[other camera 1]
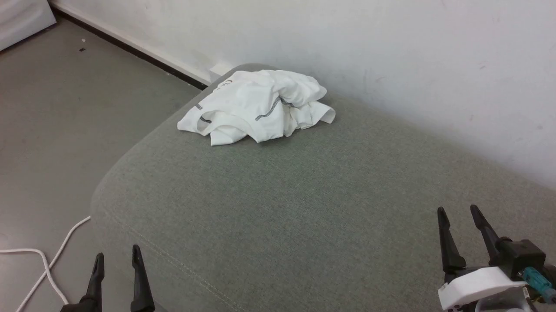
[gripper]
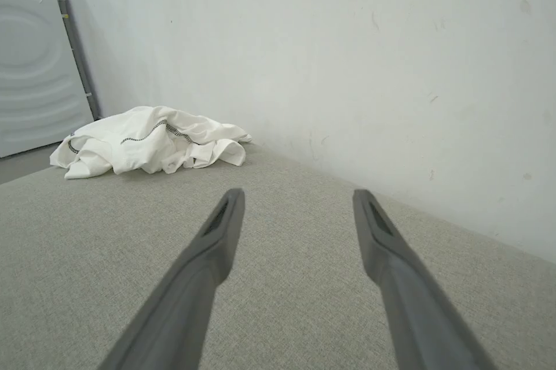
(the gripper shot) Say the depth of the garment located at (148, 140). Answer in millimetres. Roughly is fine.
404
